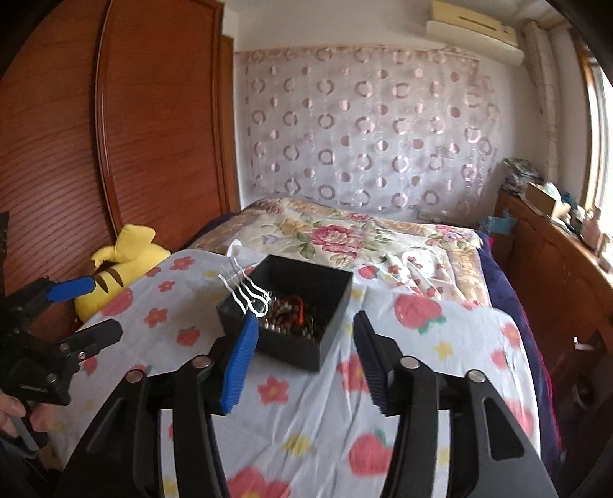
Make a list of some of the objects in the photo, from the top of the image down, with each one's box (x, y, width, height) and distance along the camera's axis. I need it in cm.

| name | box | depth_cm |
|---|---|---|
| circle patterned curtain | [237, 46, 262, 173] | 165.6 |
| floral bedspread | [191, 198, 299, 108] | 92.4 |
| blue plastic bag | [479, 210, 38, 25] | 125.7 |
| yellow plush toy | [75, 224, 95, 99] | 59.8 |
| floral bedspread | [50, 250, 490, 248] | 18.0 |
| black box | [216, 255, 136, 117] | 32.0 |

